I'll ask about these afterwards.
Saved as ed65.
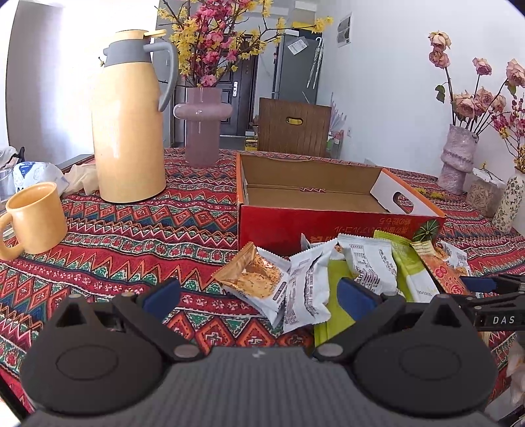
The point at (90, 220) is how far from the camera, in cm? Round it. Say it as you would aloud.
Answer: Thirty-four centimetres.
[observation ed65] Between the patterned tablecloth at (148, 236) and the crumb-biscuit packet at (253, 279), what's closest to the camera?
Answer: The crumb-biscuit packet.
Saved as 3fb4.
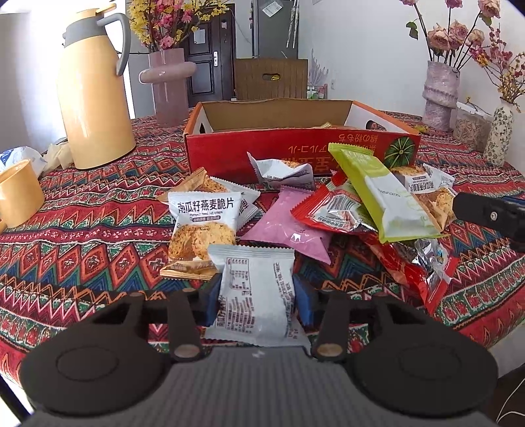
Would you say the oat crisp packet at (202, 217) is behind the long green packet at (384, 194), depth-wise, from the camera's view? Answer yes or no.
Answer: Yes.
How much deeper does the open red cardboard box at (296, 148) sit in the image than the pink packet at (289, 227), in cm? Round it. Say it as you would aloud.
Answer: Eight centimetres.
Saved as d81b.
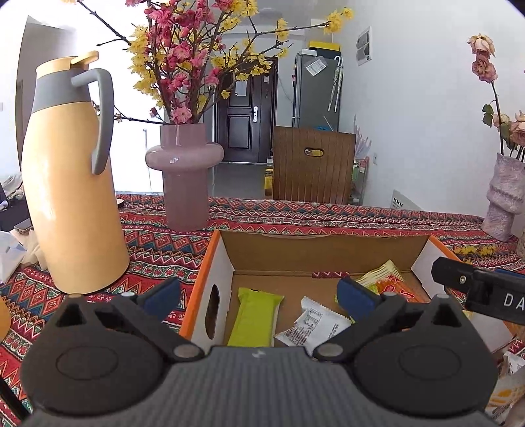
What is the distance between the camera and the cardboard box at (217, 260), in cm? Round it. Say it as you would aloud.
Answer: Twenty-seven centimetres.
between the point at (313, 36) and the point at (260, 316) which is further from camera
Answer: The point at (313, 36).
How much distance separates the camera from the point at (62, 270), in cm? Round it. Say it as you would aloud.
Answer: Twenty-four centimetres.
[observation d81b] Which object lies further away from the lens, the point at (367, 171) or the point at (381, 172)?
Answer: The point at (367, 171).
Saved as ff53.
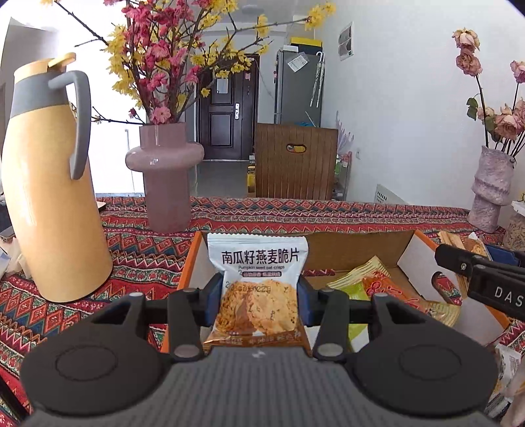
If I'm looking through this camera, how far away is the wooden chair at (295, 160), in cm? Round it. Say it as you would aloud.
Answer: One hundred twelve centimetres.
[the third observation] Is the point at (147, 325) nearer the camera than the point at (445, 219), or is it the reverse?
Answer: The point at (147, 325).
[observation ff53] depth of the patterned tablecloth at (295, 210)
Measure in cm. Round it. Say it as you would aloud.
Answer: Fifty-seven centimetres.
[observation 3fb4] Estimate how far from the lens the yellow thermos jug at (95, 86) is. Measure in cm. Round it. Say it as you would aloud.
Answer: Thirty centimetres.
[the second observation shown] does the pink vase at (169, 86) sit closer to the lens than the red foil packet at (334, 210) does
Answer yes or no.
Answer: No.
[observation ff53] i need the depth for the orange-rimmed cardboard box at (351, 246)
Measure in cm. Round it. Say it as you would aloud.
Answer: Thirty-three centimetres.
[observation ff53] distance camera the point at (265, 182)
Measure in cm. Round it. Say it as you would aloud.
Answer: One hundred sixteen centimetres.
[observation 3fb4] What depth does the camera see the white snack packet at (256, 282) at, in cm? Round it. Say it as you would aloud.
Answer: Thirteen centimetres.
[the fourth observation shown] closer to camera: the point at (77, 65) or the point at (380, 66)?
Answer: The point at (380, 66).
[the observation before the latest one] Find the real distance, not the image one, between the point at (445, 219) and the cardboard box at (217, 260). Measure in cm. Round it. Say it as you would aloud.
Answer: Sixty-six centimetres.
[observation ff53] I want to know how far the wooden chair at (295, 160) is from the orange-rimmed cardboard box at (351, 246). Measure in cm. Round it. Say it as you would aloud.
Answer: Eighty-five centimetres.
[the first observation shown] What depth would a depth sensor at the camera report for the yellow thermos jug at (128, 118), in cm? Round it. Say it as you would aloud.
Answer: Thirty-three centimetres.
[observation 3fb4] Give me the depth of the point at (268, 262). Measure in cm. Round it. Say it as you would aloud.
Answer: Fourteen centimetres.
